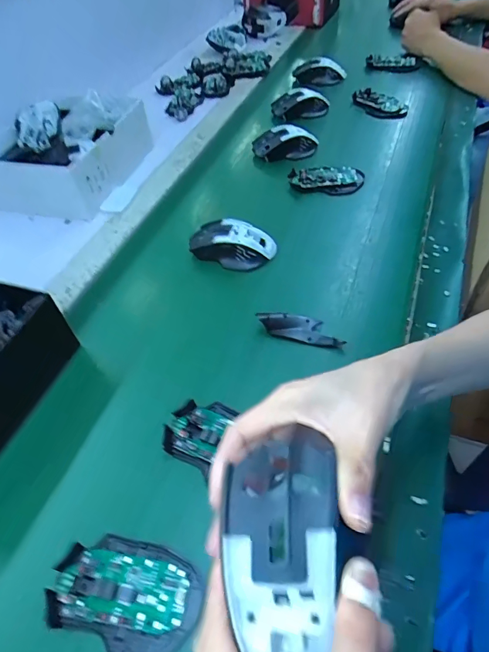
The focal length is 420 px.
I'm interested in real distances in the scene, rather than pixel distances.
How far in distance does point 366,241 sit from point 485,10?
79.2 cm

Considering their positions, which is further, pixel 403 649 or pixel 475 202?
pixel 475 202

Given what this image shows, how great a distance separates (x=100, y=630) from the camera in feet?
1.012

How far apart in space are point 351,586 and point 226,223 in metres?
0.463

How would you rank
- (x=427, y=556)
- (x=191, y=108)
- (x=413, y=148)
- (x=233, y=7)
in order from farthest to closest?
(x=233, y=7), (x=191, y=108), (x=413, y=148), (x=427, y=556)

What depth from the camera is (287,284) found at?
715 millimetres

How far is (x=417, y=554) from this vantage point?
32.7cm

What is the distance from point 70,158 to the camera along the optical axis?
2.189ft

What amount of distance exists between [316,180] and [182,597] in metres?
0.563

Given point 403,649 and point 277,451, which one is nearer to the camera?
point 277,451

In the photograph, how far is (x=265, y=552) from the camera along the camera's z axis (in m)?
0.190

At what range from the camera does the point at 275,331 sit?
18.65 inches

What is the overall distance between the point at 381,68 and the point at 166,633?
3.377ft

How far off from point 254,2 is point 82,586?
1489 mm

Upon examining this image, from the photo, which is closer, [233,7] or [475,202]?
[475,202]

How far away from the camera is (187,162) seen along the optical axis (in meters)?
0.746

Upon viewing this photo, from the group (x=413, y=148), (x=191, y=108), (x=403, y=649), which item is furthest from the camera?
(x=191, y=108)

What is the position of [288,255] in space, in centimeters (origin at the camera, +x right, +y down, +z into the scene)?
(7.1, -11.5, 69.2)

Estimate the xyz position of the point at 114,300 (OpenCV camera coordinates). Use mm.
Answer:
(-330, -65, 1074)

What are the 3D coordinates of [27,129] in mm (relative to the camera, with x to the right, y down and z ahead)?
(-370, -335, 723)

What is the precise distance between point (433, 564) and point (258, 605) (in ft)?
0.665

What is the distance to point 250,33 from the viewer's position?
1202 mm

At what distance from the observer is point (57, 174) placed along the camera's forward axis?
2.008ft
